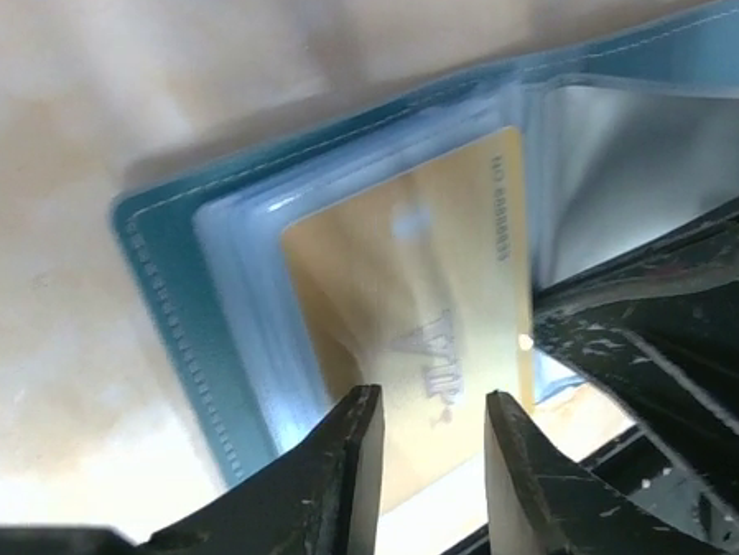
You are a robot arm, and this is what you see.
1. Determine if the end effector, advanced 30 mm along its pointing direction, would still be short of the card holder @ [710, 46]. Answer in JSON.
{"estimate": true}
2. Please check if the fingers are aligned to the yellow card @ [409, 256] within 40 mm. Answer in JSON.
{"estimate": true}
3. can u tell if the card holder @ [710, 46] is left or right of gripper
Answer in JSON.
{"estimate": "right"}
4. Measured only along the gripper's pointing direction, how far away from the fingertips is the yellow card @ [409, 256] (millimeters)? Answer in JSON.
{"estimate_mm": 19}
